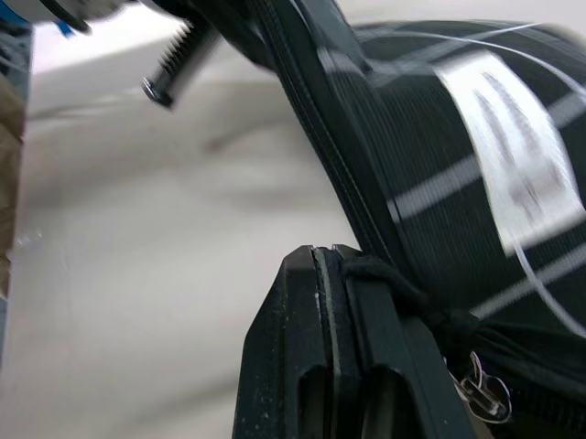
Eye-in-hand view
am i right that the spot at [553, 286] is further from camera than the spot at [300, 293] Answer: Yes
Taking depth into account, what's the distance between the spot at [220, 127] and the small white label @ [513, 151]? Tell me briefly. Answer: Around 0.149 meters, point to point.
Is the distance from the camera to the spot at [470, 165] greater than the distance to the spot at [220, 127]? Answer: No
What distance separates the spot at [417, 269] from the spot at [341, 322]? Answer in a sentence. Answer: My estimate is 0.031 meters.
